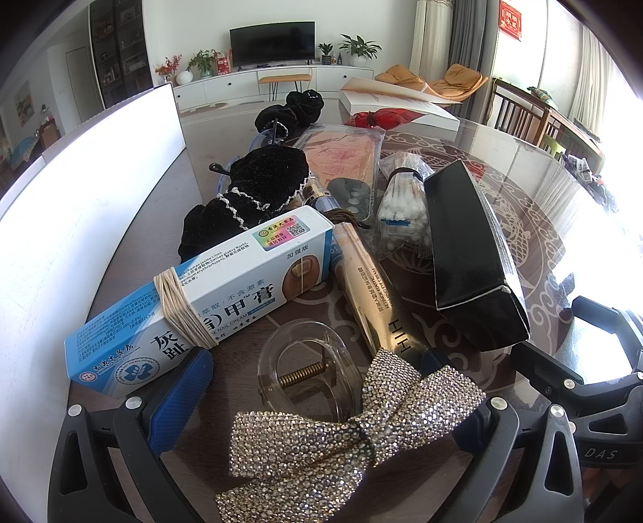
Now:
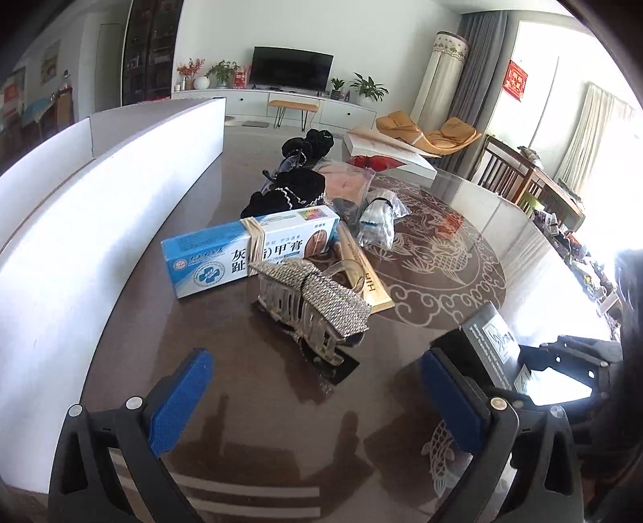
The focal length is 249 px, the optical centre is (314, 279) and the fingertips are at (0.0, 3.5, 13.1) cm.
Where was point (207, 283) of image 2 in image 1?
[143, 379]
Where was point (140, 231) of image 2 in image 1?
[69, 304]
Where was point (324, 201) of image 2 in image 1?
[312, 190]
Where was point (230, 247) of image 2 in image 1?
[141, 338]
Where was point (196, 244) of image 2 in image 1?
[94, 346]
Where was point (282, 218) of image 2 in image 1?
[224, 256]
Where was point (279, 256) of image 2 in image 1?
[239, 317]
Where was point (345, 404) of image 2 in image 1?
out of view
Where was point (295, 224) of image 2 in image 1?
[250, 264]
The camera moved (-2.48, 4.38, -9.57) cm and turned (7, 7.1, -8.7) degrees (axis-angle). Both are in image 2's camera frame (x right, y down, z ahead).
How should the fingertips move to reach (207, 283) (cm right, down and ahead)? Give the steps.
Same point in image 1: (143, 379)
Lens distortion: too large to triangulate
Estimated depth ≈ 17.5 cm
Right of the camera ≈ -8.1 cm
Down from the camera ≈ 0.3 cm
From the fingertips = (right, down, depth) - fingertips = (-8.1, 0.3, 17.5) - (0.0, 3.5, 13.1) = (-8.1, -3.2, 4.4) cm
If I closed now, would that point be between the fingertips? no
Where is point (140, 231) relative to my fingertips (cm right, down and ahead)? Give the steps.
Same point in image 1: (69, 304)
Lens distortion: too large to triangulate
Estimated depth ≈ 18.1 cm
Right of the camera ≈ -15.6 cm
Down from the camera ≈ -4.3 cm
From the fingertips = (right, down, depth) - fingertips = (-15.6, -4.3, 18.1) - (0.0, 3.5, 13.1) = (-15.6, -7.8, 5.0) cm
If I closed now, would that point be between the fingertips? no
